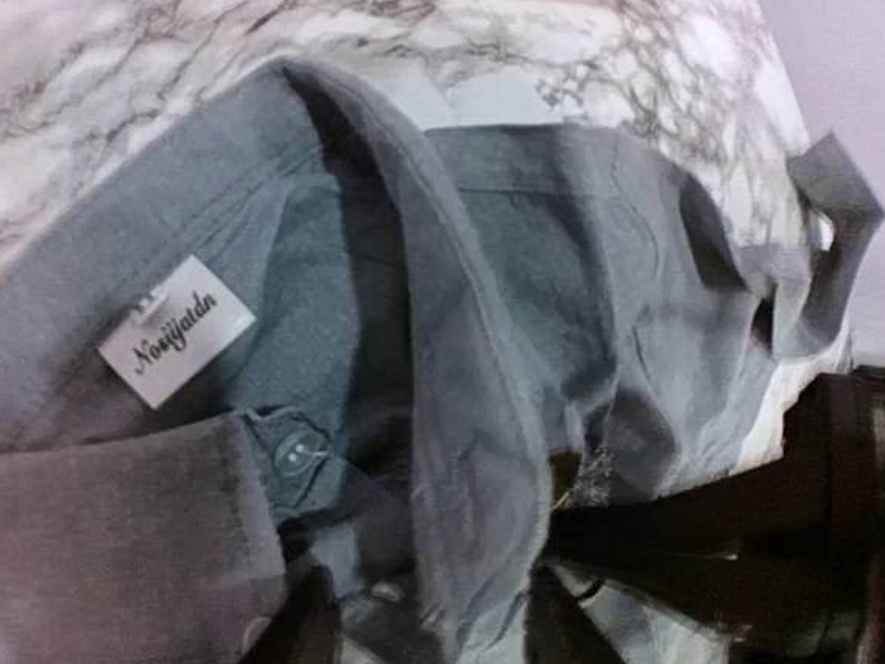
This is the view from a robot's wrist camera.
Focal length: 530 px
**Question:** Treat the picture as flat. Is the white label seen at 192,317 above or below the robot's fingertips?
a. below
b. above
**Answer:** b

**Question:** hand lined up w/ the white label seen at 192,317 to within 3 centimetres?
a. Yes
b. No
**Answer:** b

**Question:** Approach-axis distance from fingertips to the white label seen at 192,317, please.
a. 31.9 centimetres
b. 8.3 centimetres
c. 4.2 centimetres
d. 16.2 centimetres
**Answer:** c

